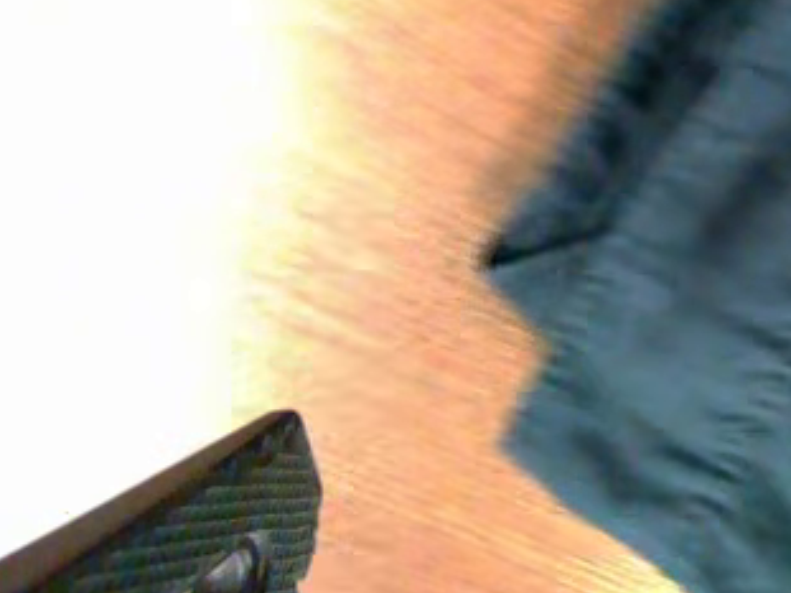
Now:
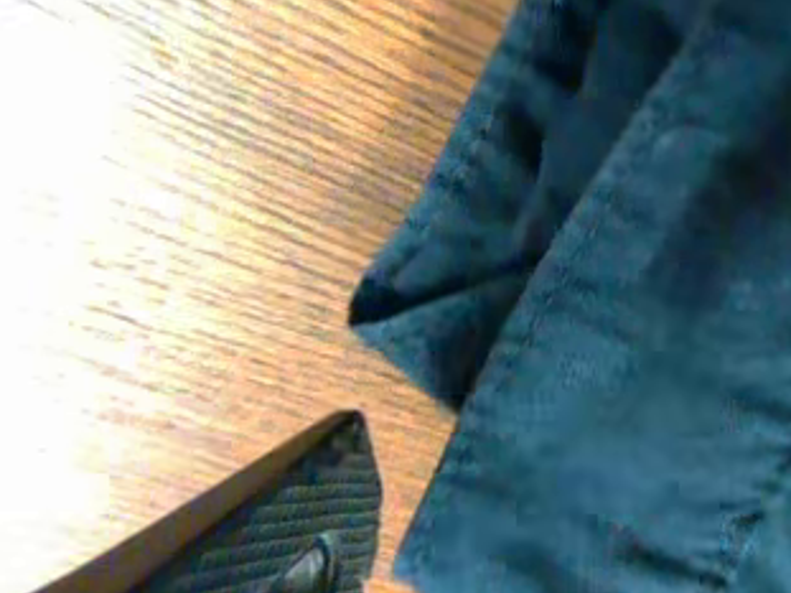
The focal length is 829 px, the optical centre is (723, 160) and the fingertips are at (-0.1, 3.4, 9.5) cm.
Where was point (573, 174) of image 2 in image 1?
[638, 169]
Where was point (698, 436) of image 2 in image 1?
[720, 360]
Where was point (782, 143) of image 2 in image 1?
[787, 152]
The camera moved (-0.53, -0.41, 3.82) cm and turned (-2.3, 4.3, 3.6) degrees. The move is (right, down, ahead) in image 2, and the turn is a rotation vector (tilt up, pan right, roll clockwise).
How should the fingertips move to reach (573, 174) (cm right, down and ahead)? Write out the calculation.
Same point in image 1: (638, 169)
Lens distortion: small
With the camera's turn undone = (638, 169) rotated by (2.3, -4.3, -3.6) degrees = (574, 143)
Disparity in y = 143 - 174 = -31 px
Pixels from centre = 143 - 160 = -17 px
Depth = (focal length * move down - pixels from centre * move ahead) / disparity = (829 * (-0.41) - (-17) * 3.82) / (-31) = (-339.89 - (-64.94)) / (-31) = -274.95 / (-31) = 8.9 cm
Right of the camera = (x - centre x) * depth / focal length = (573 - 723) * 8.9 / 829 = -1.6 cm
Down from the camera = (y - centre y) * depth / focal length = (174 - 160) * 8.9 / 829 = 0.2 cm
Offset = (right, down, depth) - fingertips = (-1.6, 0.2, 8.9) - (-0.1, 3.4, 9.5) = (-1.5, -3.2, -0.6) cm
Is that point where the fingertips would close? no
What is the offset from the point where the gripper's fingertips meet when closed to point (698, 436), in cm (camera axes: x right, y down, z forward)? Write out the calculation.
Same point in image 1: (720, 360)
Lens distortion: small
With the camera's turn undone = (720, 360) rotated by (2.3, -4.3, -3.6) degrees = (669, 327)
Disparity in y = 327 - 436 = -109 px
Pixels from centre = 327 - 160 = 167 px
Depth = (focal length * move down - pixels from centre * move ahead) / disparity = (829 * (-0.41) - 167 * 3.82) / (-109) = (-339.89 - 637.94) / (-109) = -977.83 / (-109) = 9.0 cm
Right of the camera = (x - centre x) * depth / focal length = (698 - 723) * 9.0 / 829 = -0.3 cm
Down from the camera = (y - centre y) * depth / focal length = (436 - 160) * 9.0 / 829 = 3.0 cm
Offset = (right, down, depth) - fingertips = (-0.3, 3.0, 9.0) - (-0.1, 3.4, 9.5) = (-0.2, -0.4, -0.5) cm
Is that point where the fingertips would close? yes
